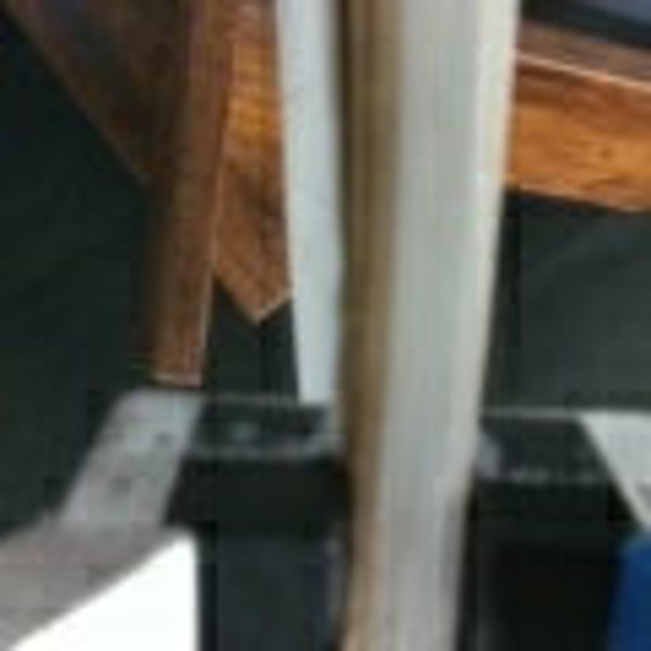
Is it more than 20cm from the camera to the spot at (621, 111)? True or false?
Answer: True.
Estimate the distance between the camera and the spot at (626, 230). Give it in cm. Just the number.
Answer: 59.0
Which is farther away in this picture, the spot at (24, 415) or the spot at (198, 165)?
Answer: spot at (24, 415)
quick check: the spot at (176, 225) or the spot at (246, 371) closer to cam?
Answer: spot at (176, 225)
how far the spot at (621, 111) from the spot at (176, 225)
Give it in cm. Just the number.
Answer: 17.9
